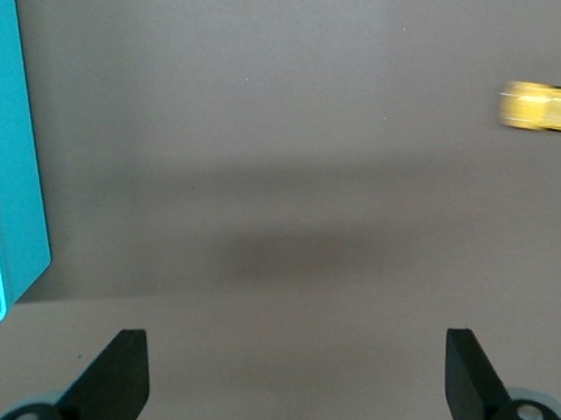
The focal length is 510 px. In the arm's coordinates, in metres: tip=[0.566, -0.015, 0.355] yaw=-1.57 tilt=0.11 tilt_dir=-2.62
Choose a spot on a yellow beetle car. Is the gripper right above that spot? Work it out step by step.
Yellow beetle car: at (530, 105)
Going straight down, the gripper lands at: (300, 143)
Gap right in the image ≈ 0.237 m
Gap up in the image ≈ 0.034 m
Image right, in the arm's axes = (cos(yaw), sin(yaw)) = (cos(-1.57), sin(-1.57)) = (0.001, -1.000)
Image up, in the arm's axes = (-sin(yaw), cos(yaw)) = (1.000, 0.001)
Move = gap right · image right + gap up · image up = 0.237 · (0.001, -1.000) + 0.034 · (1.000, 0.001) = (0.034, -0.237) m
Goal = tip + move = (0.566, -0.015) + (0.034, -0.237) = (0.600, -0.252) m
Distance to move = √(0.034² + (-0.237)²) = 0.239 m
Lined up (within 0.02 m)? 0.239 ≥ 0.02, so no
